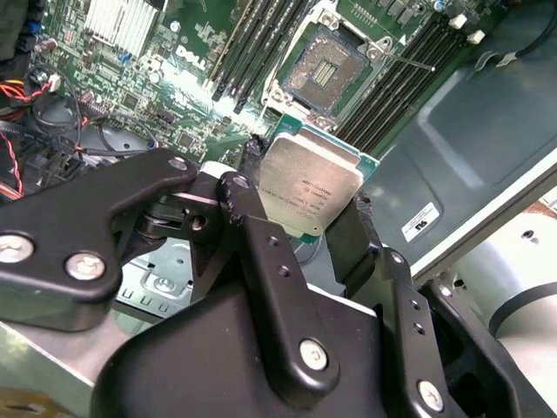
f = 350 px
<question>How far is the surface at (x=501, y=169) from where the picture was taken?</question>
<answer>Depth: 0.205 m.</answer>
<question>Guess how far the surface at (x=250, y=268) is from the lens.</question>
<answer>Around 0.079 m.</answer>
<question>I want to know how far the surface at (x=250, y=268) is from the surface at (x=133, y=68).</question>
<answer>Around 0.275 m.</answer>
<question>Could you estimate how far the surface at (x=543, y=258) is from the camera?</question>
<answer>It's 0.353 m away.</answer>
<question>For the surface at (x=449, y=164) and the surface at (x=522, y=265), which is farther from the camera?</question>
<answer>I think the surface at (x=522, y=265).</answer>
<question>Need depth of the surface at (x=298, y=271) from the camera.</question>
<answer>It's roughly 0.082 m from the lens.</answer>
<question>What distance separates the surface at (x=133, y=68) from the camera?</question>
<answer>Roughly 0.291 m from the viewpoint.</answer>
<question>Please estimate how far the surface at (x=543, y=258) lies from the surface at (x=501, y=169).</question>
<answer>approx 0.218 m</answer>
